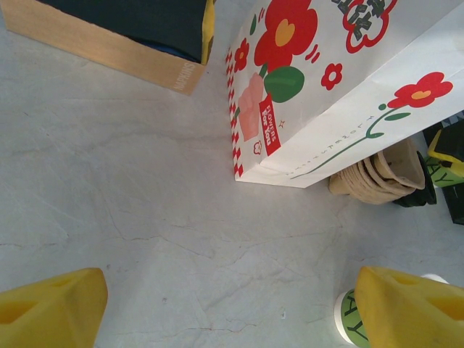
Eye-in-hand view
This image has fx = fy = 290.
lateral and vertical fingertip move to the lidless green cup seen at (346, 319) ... Right: 13.8 centimetres, down: 22.2 centimetres.
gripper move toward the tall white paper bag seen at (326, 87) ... Right: 7.9 centimetres, up: 3.6 centimetres, forward: 16.8 centimetres.
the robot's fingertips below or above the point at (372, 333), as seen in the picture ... Above.
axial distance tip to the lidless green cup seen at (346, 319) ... 15.3 centimetres.
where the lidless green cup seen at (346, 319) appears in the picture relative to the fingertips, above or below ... Below.
